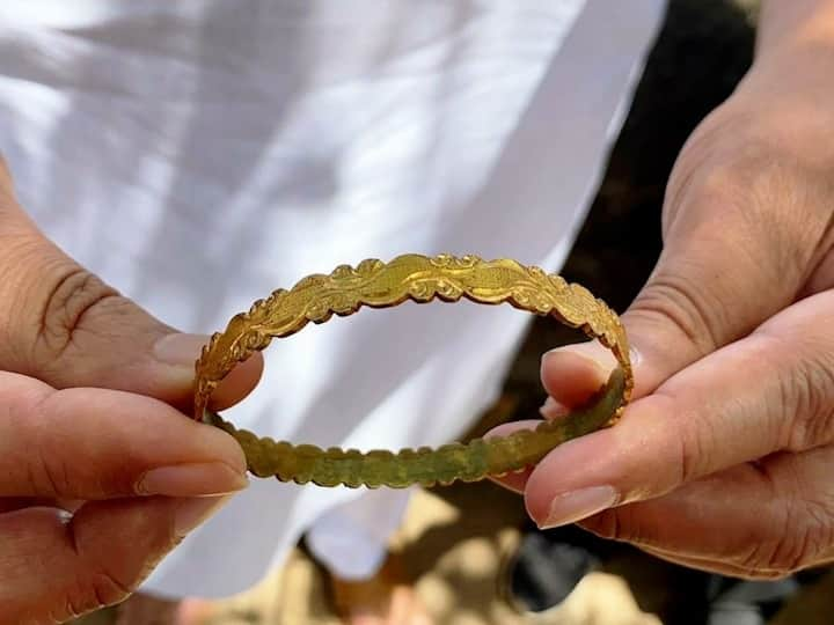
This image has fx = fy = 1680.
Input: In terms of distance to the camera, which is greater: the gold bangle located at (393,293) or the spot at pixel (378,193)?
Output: The spot at pixel (378,193)
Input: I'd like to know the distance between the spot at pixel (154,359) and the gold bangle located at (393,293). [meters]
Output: 0.046 m
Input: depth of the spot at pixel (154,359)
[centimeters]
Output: 26.3 cm
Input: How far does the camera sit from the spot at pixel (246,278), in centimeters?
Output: 35.7 cm
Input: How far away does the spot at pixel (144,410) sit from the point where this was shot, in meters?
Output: 0.255 m
